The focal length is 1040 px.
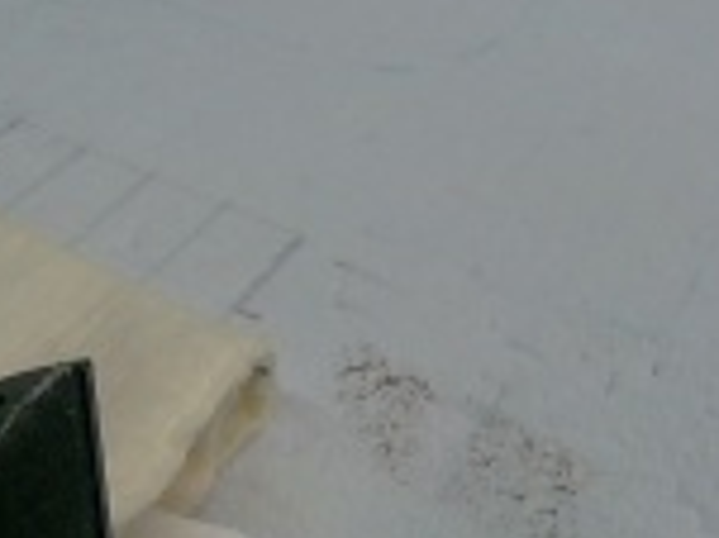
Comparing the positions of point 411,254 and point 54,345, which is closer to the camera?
point 54,345

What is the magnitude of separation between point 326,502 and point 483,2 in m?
0.165

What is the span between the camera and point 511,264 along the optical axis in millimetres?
212

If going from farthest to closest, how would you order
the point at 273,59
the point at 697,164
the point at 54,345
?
the point at 273,59 > the point at 697,164 > the point at 54,345

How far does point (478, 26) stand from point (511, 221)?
0.077 metres

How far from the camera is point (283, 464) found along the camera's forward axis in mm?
176

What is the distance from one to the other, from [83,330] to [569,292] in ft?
0.306

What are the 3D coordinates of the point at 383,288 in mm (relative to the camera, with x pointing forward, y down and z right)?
(207, 4, 5)

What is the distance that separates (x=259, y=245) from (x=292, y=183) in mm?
21

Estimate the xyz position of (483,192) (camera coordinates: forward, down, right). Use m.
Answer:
(0.229, -0.016, 0.027)

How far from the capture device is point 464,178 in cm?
23.2

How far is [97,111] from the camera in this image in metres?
0.250

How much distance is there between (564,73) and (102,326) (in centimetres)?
13.9

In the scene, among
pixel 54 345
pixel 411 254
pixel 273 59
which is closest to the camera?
pixel 54 345

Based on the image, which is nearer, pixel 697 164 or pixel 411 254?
pixel 411 254

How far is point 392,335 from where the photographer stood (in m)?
0.198

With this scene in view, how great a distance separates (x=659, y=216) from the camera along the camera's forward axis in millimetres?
223

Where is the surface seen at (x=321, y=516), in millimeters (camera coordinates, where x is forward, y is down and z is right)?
(168, 41, -6)

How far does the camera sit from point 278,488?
0.172m

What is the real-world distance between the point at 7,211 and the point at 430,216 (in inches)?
3.52

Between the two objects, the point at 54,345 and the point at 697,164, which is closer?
the point at 54,345

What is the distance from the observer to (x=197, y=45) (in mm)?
270

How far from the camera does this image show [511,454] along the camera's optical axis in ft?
0.581
